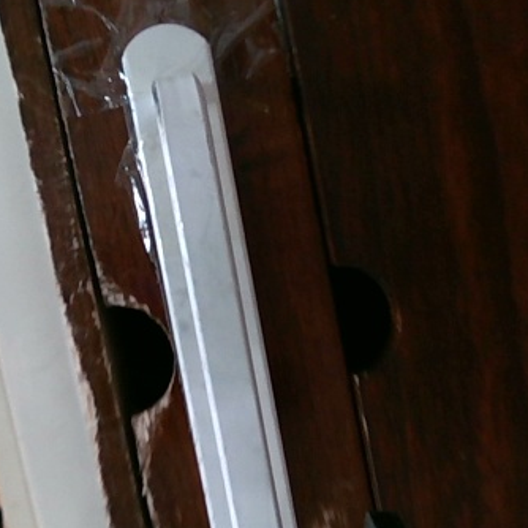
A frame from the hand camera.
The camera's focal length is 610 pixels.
claw alignment to the white bar handle (mm; use signs: + is right and up) ... 9, 32
depth to the white bar handle (mm) ... 202
